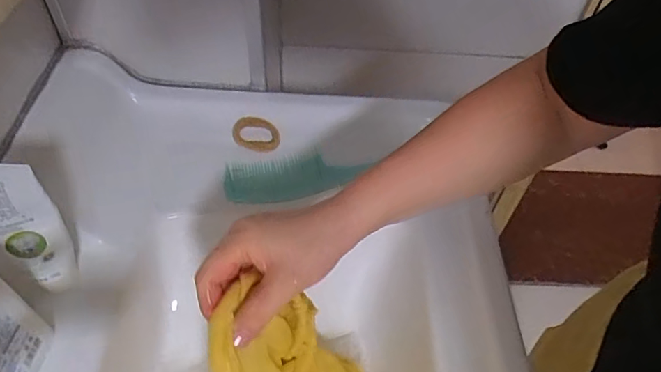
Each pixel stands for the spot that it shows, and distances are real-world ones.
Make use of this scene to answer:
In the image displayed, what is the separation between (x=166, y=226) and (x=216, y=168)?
89mm

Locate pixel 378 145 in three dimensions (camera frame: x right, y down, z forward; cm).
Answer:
(5.6, -4.7, 56.3)

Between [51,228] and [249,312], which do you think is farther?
[51,228]

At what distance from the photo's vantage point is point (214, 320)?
1.143 ft

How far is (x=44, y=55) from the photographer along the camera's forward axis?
0.53m

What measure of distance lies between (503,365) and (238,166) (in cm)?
34.2

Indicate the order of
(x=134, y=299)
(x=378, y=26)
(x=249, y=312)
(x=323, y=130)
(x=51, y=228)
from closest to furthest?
(x=249, y=312) → (x=51, y=228) → (x=134, y=299) → (x=323, y=130) → (x=378, y=26)

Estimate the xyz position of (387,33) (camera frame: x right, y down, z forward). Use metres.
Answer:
(0.096, -0.256, 0.824)

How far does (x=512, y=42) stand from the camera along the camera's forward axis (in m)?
0.90

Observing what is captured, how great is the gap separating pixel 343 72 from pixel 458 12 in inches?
8.69

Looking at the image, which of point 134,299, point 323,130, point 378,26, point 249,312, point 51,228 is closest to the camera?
point 249,312

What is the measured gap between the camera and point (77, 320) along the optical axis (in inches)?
17.83

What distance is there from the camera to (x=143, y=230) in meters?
0.50

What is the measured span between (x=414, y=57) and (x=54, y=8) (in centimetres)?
56.9

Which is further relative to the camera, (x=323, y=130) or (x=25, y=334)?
(x=323, y=130)

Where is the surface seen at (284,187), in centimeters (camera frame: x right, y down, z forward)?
(-5.2, 0.2, 55.2)

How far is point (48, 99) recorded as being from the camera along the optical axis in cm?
49.6

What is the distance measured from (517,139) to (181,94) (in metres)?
0.39

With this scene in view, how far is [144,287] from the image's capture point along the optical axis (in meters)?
0.50

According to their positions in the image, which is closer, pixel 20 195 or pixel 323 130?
pixel 20 195

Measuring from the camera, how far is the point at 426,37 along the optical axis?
0.85m

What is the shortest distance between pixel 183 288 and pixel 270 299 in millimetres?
209

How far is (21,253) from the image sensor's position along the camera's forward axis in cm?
39.9
